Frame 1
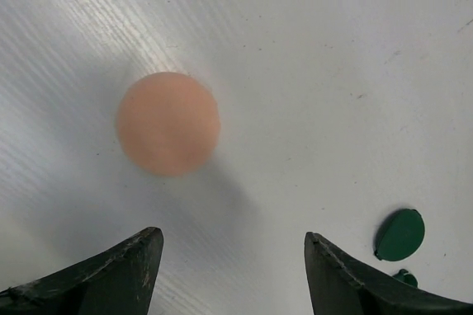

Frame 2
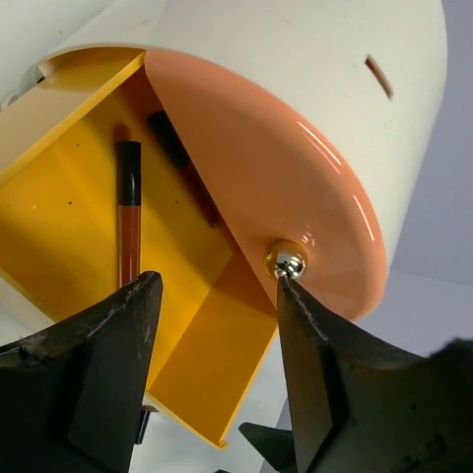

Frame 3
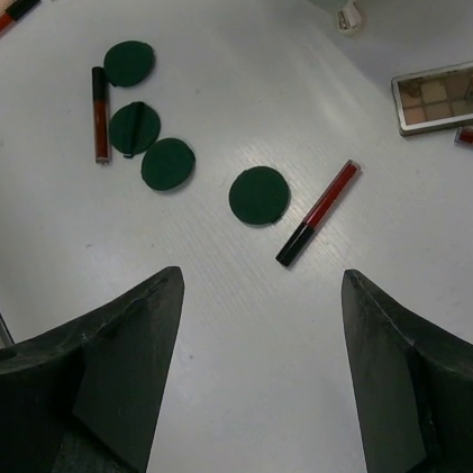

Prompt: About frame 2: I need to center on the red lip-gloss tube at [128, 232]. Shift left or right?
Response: left

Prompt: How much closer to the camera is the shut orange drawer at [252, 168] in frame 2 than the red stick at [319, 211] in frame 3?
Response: 19.6 cm

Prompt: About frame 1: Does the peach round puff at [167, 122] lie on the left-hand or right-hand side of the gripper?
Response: left

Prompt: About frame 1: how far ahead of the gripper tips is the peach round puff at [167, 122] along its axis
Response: around 7.1 cm

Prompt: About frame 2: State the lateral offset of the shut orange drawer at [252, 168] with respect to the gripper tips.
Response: right: 1.4 cm

